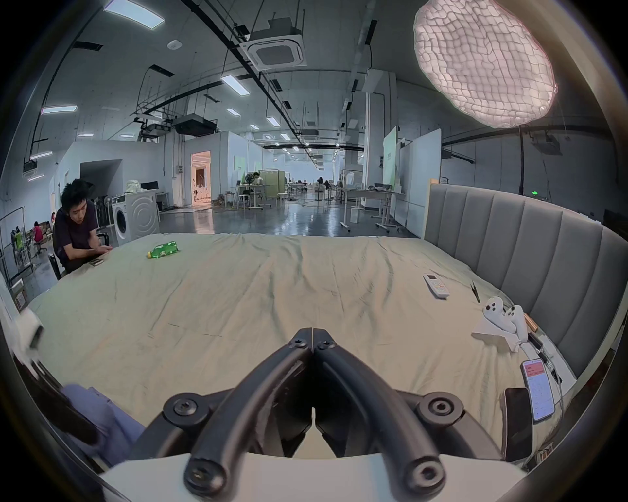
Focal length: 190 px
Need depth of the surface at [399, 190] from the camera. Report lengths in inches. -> About 131.5 in
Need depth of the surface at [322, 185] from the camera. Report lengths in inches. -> About 266.4 in
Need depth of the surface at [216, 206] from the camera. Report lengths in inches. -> About 239.3 in
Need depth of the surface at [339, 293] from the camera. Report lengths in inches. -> About 19.7 in
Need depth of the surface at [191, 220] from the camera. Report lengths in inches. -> About 164.7 in
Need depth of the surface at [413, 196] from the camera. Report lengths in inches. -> About 118.2 in
